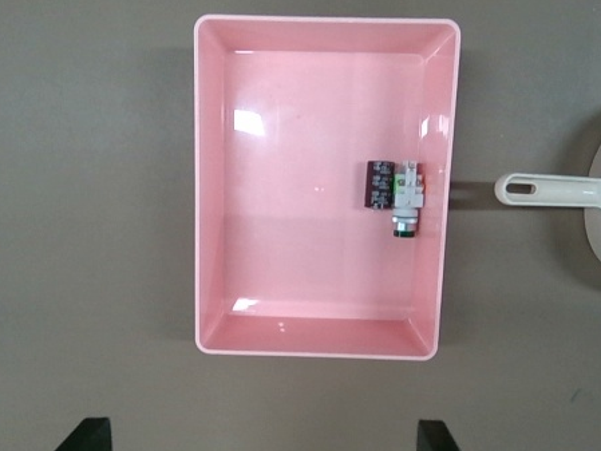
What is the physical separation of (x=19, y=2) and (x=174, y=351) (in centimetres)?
43.0

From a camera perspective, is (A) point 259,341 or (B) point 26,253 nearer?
(A) point 259,341

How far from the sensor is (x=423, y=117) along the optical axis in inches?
22.66

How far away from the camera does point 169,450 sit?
61.8 centimetres

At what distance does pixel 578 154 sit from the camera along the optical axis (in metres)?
0.594

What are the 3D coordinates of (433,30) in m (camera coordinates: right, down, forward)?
(0.117, -0.172, 0.467)

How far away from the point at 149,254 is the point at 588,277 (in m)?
0.512

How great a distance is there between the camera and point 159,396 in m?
0.613

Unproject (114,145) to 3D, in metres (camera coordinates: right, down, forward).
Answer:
(-0.212, -0.091, 0.593)

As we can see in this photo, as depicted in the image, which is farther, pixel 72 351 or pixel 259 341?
pixel 72 351

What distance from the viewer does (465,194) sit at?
59.6 cm

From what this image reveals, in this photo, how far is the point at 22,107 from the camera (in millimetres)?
590

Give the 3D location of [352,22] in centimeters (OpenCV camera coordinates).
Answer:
(4.5, -17.5, 45.7)

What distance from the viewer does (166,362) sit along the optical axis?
2.000 feet

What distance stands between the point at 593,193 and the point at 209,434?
1.700 feet

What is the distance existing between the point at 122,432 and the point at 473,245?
47.7 cm

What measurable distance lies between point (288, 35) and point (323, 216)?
199 millimetres

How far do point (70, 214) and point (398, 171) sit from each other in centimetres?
37.9

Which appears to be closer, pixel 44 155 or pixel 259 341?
pixel 259 341

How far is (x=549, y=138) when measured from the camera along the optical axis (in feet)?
1.946

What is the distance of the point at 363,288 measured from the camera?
1.980 feet
